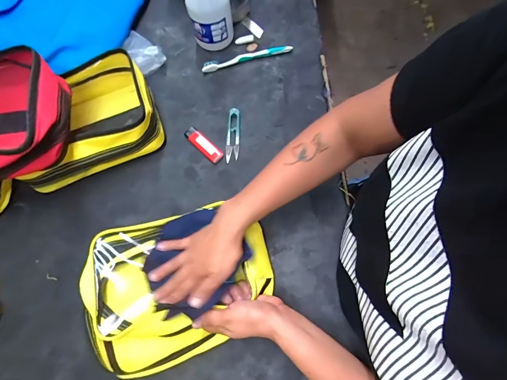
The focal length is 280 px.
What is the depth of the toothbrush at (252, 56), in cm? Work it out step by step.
Opposite edges: (201, 69), (292, 46)
True size across the line of sight ≈ 18.6 cm
Size in pixels = √((292 − 201)² + (69 − 46)²) = 94 px
Distance = focal length × true size / size in pixels = 280 × 18.6 / 94 = 55.4 cm
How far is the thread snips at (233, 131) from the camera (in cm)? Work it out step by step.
Opposite edges: (232, 108), (228, 163)
True size across the line of sight ≈ 9.9 cm
Size in pixels = √((232 − 228)² + (163 − 108)²) = 55 px
Distance = focal length × true size / size in pixels = 280 × 9.9 / 55 = 50.4 cm
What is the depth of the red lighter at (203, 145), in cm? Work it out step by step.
Opposite edges: (187, 130), (220, 159)
True size across the line of sight ≈ 7.8 cm
Size in pixels = √((220 − 187)² + (159 − 130)²) = 44 px
Distance = focal length × true size / size in pixels = 280 × 7.8 / 44 = 49.6 cm
